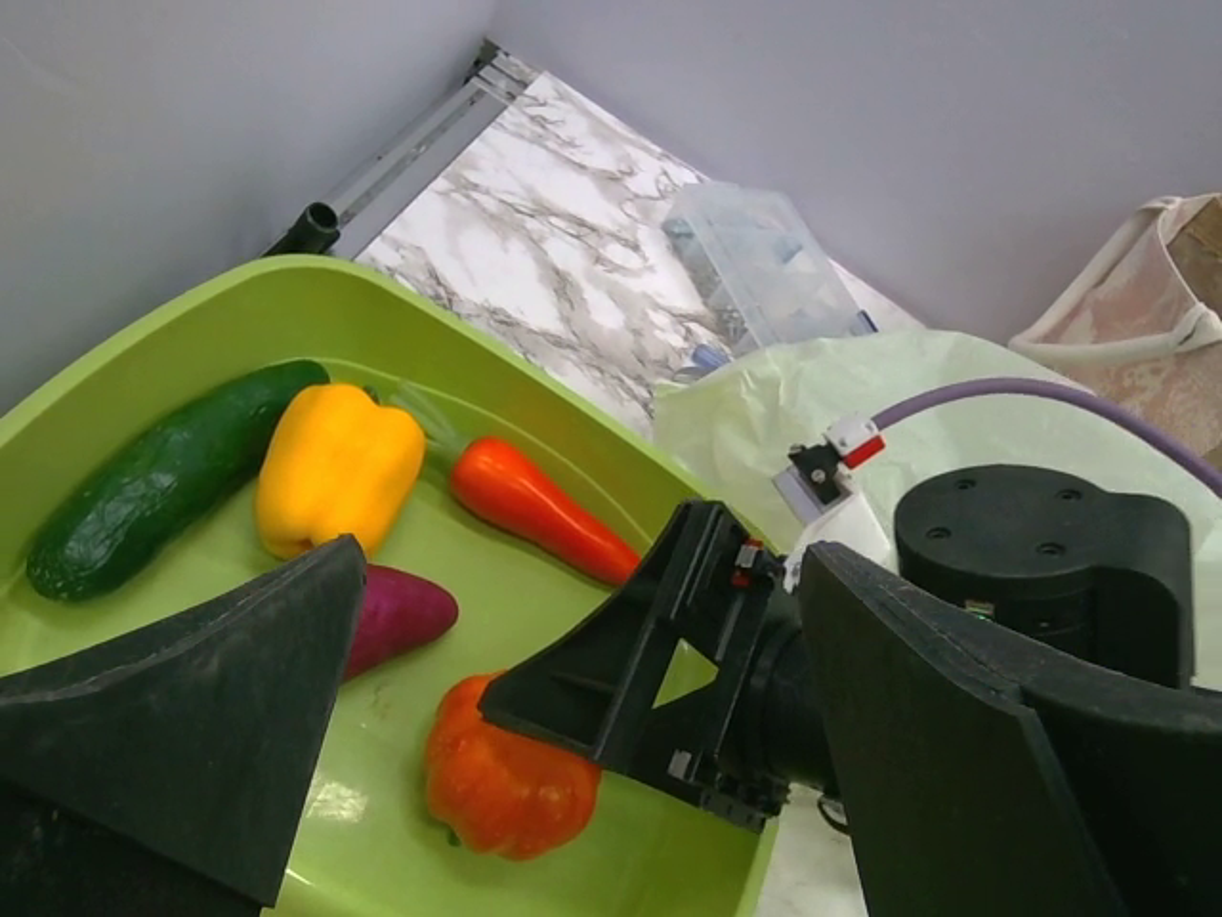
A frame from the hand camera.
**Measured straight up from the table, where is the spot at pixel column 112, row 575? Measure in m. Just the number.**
0.034

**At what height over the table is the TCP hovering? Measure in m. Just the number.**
0.260

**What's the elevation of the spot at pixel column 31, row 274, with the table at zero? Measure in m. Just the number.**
0.077

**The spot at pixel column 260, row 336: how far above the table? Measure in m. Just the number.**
0.053

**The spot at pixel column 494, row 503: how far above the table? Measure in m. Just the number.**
0.029

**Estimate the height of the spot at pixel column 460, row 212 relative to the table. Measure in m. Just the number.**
0.000

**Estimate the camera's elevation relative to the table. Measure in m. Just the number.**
0.385

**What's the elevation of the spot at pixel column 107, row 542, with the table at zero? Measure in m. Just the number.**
0.045

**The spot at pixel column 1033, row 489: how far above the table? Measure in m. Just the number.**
0.278

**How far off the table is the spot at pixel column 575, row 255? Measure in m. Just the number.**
0.000

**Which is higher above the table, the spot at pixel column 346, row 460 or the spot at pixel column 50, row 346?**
spot at pixel column 346, row 460

